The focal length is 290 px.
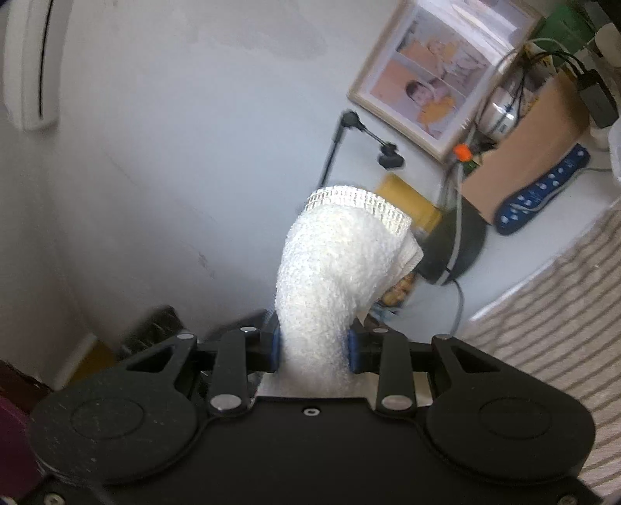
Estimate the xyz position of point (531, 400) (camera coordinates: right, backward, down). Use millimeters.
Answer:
(52, -47, 35)

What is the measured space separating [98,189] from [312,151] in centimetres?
98.3

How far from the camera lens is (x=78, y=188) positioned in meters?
1.026

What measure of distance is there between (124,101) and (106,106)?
116 mm

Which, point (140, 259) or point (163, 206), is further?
point (140, 259)

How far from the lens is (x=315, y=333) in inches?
4.15

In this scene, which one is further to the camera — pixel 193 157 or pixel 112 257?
pixel 112 257

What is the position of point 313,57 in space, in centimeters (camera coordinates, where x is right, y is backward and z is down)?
(0.3, -49.2, -39.8)

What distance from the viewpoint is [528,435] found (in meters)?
0.038

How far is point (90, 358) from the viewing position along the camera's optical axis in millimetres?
2410

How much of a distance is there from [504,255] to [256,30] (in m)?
0.641

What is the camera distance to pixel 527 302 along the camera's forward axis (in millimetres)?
271

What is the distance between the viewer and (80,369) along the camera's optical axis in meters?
2.363

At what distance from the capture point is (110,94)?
26.45 inches

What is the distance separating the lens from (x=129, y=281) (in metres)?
1.372

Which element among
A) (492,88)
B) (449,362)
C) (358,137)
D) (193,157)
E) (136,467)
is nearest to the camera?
(136,467)

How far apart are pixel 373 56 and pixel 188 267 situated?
38.65 inches
